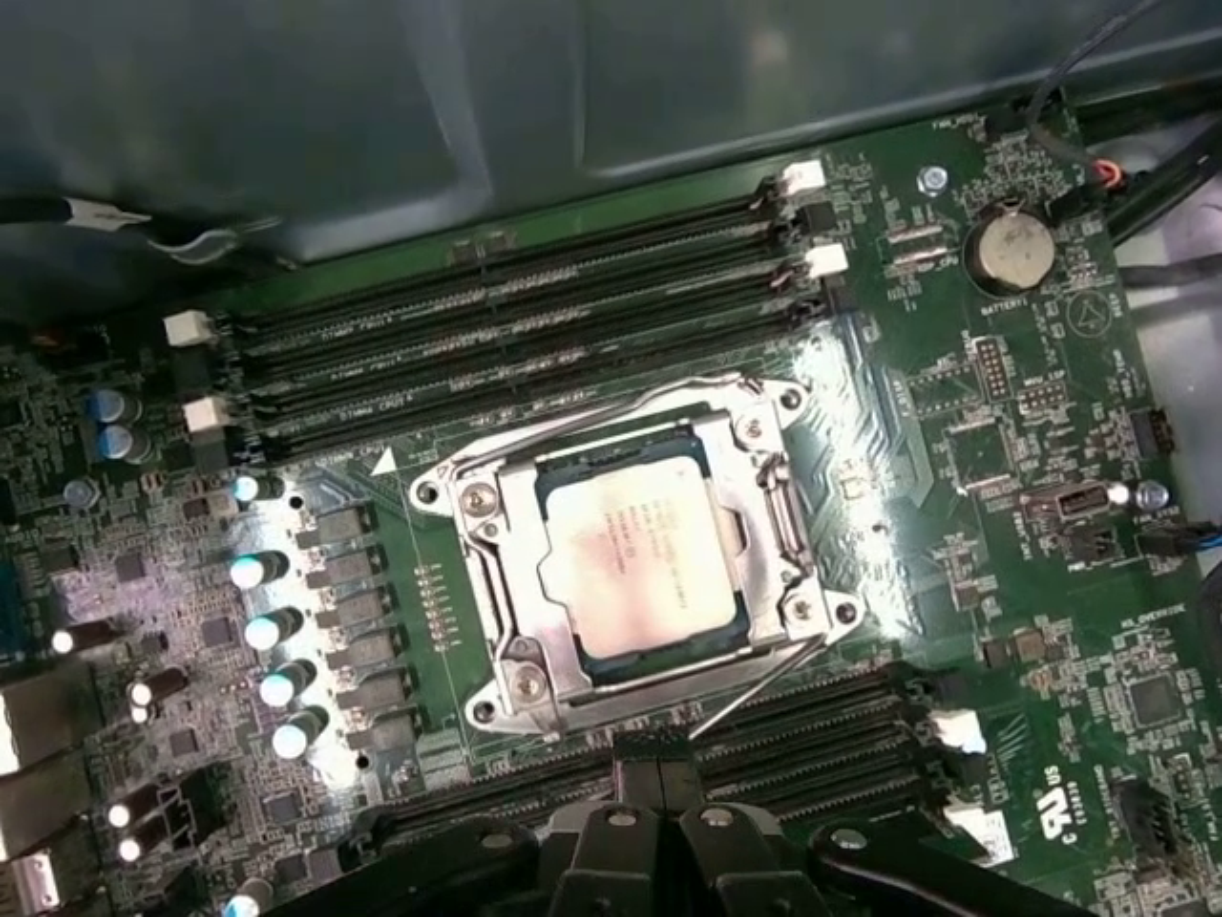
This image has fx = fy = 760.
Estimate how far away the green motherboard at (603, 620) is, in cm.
19.3
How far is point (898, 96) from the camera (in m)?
0.185
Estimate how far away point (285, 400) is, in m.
0.183
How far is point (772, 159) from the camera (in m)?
0.194
